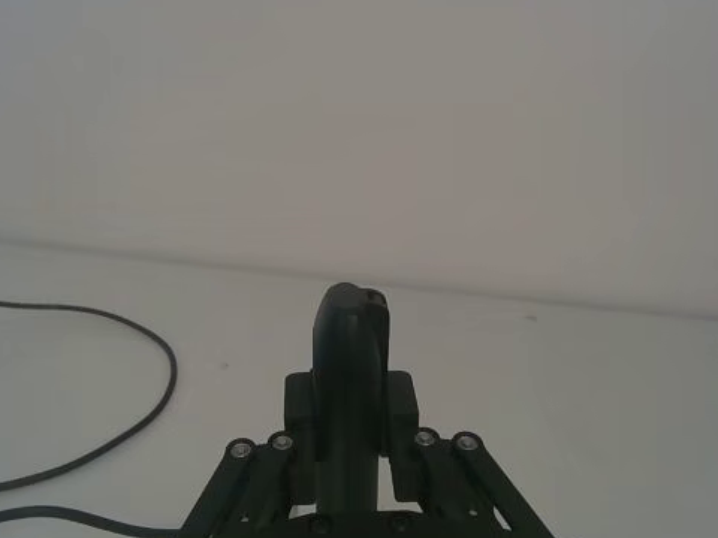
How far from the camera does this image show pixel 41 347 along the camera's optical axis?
452 millimetres

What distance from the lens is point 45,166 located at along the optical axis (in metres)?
0.59

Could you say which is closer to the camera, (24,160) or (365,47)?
(365,47)

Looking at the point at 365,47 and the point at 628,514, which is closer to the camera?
the point at 628,514

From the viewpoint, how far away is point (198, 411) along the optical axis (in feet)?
1.30

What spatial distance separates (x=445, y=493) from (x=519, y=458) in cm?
26.4

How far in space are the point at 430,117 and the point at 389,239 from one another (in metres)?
0.12

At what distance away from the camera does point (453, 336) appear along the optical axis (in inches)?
19.57

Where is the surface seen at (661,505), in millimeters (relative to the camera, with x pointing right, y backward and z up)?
(172, -344, -135)

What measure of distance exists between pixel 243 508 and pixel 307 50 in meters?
0.45

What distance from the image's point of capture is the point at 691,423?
0.41 meters

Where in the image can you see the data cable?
(53, 307)

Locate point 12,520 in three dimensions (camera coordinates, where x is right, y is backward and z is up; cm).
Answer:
(-18.8, -30.6, -13.7)

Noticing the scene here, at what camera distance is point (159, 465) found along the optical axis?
1.144 ft

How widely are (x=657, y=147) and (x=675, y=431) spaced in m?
0.24

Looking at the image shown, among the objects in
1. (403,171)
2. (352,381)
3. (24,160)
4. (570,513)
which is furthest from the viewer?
(24,160)

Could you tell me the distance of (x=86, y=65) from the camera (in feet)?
1.77

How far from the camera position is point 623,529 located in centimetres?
32.7
